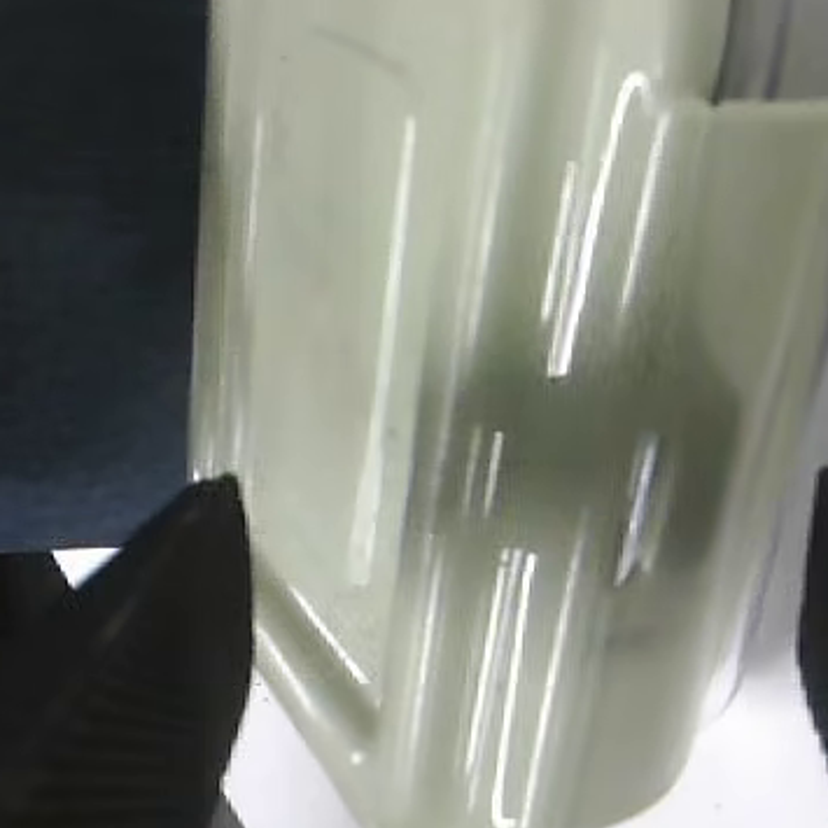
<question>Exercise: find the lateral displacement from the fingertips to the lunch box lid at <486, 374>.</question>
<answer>left by 4 mm</answer>
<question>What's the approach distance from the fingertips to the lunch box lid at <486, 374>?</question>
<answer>14 mm</answer>
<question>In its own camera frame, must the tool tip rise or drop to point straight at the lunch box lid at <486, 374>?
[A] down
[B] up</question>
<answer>[B]</answer>
